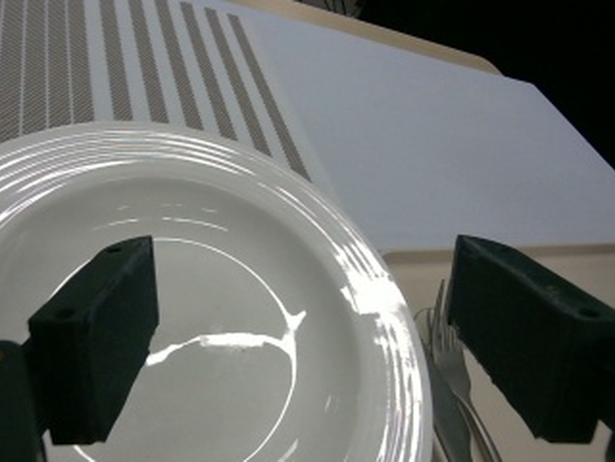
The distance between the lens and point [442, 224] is 13.1 in.
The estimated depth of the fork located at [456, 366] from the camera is 9.7 in.
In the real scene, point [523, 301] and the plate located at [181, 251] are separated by 6.3 in, point to point.
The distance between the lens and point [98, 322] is 2.5 in.
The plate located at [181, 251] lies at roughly 7.9 in from the camera.
